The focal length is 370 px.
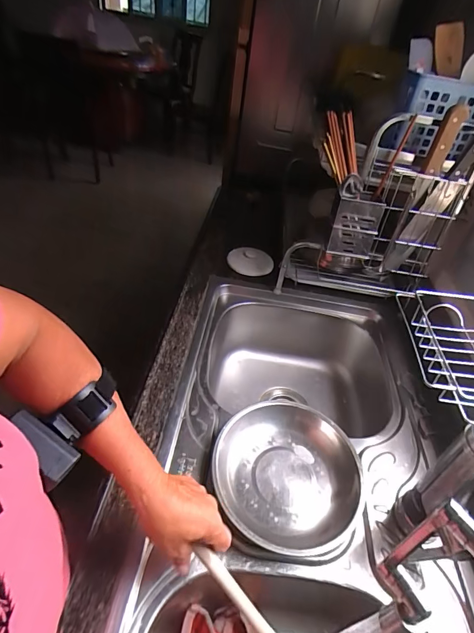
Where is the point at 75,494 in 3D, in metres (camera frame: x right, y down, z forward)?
(-0.201, 0.223, 0.483)

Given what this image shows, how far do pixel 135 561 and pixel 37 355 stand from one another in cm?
26.7

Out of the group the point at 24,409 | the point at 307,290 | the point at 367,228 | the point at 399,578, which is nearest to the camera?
the point at 399,578

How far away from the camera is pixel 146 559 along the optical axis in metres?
0.443

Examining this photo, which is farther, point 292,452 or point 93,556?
point 292,452

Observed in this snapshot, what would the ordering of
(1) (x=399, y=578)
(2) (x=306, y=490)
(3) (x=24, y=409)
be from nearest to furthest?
1. (1) (x=399, y=578)
2. (3) (x=24, y=409)
3. (2) (x=306, y=490)

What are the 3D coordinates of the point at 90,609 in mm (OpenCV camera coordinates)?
(-150, 301, 401)

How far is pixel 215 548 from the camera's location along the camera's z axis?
39.8cm

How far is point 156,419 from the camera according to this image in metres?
0.575

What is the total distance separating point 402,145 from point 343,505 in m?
0.560

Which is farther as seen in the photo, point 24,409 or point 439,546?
point 439,546

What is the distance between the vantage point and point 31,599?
269mm

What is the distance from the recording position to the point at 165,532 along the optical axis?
1.170 feet

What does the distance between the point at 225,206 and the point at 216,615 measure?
105.5 cm

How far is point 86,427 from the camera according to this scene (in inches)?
14.08

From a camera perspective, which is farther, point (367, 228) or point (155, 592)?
point (367, 228)

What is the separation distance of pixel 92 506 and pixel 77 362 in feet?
0.745

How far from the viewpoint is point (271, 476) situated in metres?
0.533

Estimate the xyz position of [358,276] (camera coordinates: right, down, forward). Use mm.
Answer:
(282, -94, 837)

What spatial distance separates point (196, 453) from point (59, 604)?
247 mm

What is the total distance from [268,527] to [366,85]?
1086 millimetres

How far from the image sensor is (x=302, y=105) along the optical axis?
42.28 inches

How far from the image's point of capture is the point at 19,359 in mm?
347
